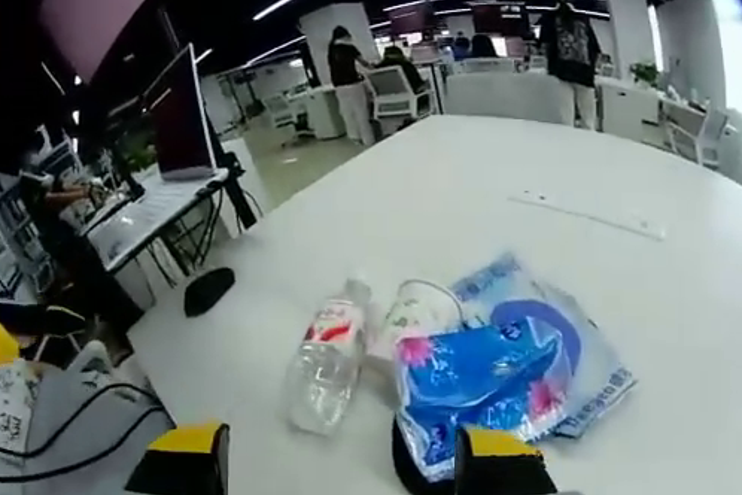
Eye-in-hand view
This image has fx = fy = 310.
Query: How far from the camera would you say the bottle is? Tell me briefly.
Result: 26.9 centimetres, roughly.
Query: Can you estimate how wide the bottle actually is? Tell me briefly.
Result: It measures about 5.5 centimetres.
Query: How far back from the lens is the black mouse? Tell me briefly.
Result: That's 47.3 centimetres.
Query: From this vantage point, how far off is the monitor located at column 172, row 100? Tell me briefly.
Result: I'd say 46.5 centimetres.
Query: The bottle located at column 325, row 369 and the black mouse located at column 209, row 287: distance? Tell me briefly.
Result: About 29.2 centimetres.
